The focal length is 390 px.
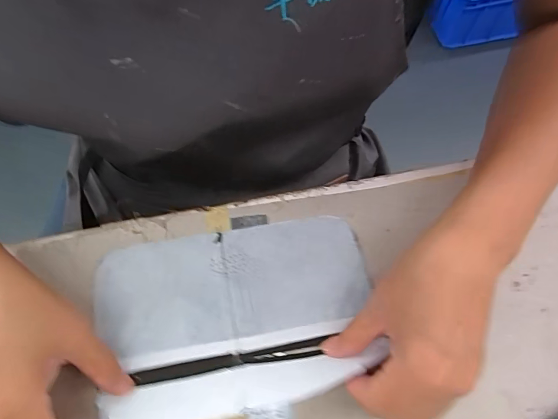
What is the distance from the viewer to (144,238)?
0.961 feet

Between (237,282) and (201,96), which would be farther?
(237,282)

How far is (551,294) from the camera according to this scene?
0.966ft

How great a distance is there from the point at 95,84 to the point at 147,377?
7.63 inches

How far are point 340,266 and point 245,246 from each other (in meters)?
0.074

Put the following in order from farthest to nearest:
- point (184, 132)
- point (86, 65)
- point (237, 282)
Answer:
point (237, 282), point (184, 132), point (86, 65)

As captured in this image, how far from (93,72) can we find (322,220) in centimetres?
18.6

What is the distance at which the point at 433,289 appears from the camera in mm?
206

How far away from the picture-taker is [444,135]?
18.95 inches

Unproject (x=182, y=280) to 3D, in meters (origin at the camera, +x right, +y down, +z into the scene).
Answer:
(-0.073, 0.053, 0.285)

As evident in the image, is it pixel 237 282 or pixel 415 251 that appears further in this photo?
pixel 237 282

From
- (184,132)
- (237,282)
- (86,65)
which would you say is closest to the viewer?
(86,65)

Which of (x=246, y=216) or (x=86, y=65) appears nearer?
(x=86, y=65)

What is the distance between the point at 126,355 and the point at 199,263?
0.266 ft

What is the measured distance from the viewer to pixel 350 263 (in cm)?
29.3

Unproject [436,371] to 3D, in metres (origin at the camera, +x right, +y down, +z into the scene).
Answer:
(0.080, 0.082, 0.197)

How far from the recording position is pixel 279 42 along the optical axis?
217mm

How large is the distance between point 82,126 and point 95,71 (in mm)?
44

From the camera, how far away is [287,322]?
275 millimetres

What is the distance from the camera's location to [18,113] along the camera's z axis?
24.1 centimetres

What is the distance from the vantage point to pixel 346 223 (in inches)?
11.88

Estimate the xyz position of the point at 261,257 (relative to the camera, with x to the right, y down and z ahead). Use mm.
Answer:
(-14, 37, 292)

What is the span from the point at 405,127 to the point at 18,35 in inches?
16.84
